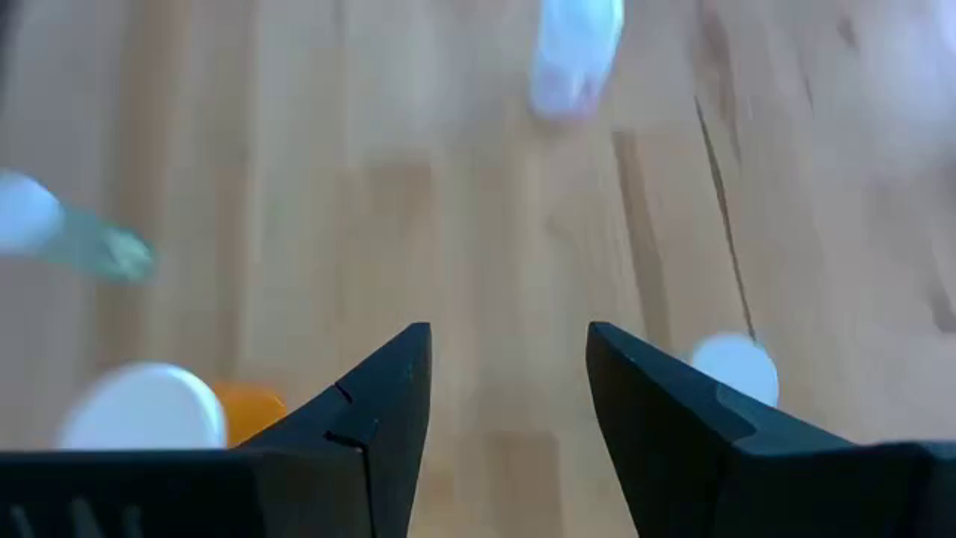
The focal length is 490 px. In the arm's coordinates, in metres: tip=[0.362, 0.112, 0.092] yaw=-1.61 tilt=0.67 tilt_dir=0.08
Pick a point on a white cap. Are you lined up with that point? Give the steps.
White cap: pixel (735, 363)
Where the gripper would land, going straight down: (525, 384)
Offset right in the picture ≈ 0.064 m
Offset up in the picture ≈ 0.002 m
Picture right, in the arm's axes = (cos(yaw), sin(yaw)) = (cos(-1.61), sin(-1.61)) = (-0.039, -0.999)
Picture up, in the arm's axes = (-sin(yaw), cos(yaw)) = (0.999, -0.039)
Move = offset right * picture right + offset up * picture up = 0.064 * (-0.039, -0.999) + 0.002 * (0.999, -0.039) = (0.000, -0.064) m
New position = tip + move = (0.362, 0.112) + (0.000, -0.064) = (0.362, 0.048) m
Distance to move = sqrt(0.000^2 + (-0.064)^2) = 0.064 m
Lined up (within 0.02 m)? 0.064 >= 0.02, so no
